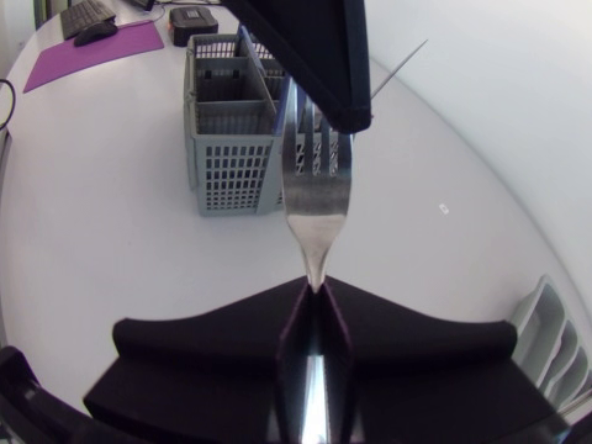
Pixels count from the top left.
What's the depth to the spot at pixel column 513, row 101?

42.9 cm, roughly.

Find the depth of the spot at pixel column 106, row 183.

Its depth is about 28.5 cm.

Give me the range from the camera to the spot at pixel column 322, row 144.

It's 9.5 cm away.

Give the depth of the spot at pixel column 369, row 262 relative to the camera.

Maybe 31.6 cm.

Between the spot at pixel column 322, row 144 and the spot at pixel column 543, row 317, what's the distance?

Roughly 48.5 cm in a straight line.

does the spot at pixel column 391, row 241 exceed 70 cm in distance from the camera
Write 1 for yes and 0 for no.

0

